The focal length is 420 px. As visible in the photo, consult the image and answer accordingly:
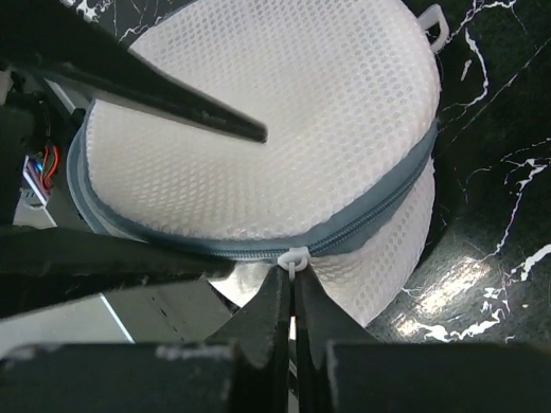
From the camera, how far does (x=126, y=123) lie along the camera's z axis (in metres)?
0.177

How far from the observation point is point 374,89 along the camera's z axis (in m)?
0.152

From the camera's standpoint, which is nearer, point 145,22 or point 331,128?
point 331,128

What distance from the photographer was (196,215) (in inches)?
5.74

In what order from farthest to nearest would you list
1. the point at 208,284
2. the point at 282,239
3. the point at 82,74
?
the point at 208,284, the point at 282,239, the point at 82,74

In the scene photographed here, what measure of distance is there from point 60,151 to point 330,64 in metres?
0.355

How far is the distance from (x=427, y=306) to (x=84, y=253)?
0.666 ft

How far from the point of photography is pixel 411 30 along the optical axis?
0.161m

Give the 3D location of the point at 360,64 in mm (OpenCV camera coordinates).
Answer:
(33, -55, 160)

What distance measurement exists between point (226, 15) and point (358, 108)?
86mm

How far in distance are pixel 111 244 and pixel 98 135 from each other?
70mm

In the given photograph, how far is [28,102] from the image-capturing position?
415mm

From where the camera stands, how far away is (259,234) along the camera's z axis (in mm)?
134

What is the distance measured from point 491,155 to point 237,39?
146 mm

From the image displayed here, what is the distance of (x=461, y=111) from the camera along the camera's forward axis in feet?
0.743

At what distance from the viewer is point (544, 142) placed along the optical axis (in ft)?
0.674

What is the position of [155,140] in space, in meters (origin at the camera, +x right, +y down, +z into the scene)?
(-0.048, -0.027, 0.170)

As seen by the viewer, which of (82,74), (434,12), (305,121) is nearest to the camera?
(82,74)

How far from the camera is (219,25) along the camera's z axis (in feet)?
0.630

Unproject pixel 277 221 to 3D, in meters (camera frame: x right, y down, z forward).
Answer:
(0.001, 0.005, 0.135)

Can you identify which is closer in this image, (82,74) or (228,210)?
(82,74)

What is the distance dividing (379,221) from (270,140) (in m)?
0.051

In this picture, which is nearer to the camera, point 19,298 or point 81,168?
point 19,298
